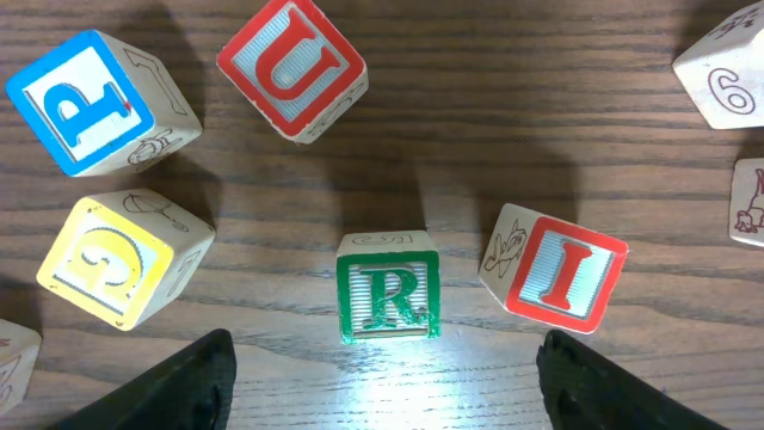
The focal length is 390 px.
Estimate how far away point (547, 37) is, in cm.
13.0
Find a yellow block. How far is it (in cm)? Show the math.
Position in the image: (108, 262)
Edge pixels: (57, 237), (154, 291)
Apparent size = sqrt((154 - 57)**2 + (291 - 237)**2) = 111 px
Actual size ~ 3.0 cm
Depth = focal length * actual size / apparent size = 390 * 3.0 / 111 = 10.5 cm
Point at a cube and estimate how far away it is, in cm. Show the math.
Position in the image: (131, 245)
Edge pixels: (93, 313), (159, 195)
Apparent size = sqrt((159 - 93)**2 + (313 - 195)**2) = 135 px
Actual size ~ 4.0 cm
Depth = focal length * actual size / apparent size = 390 * 4.0 / 135 = 11.6 cm
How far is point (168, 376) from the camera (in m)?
0.068
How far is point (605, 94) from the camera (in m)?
0.133
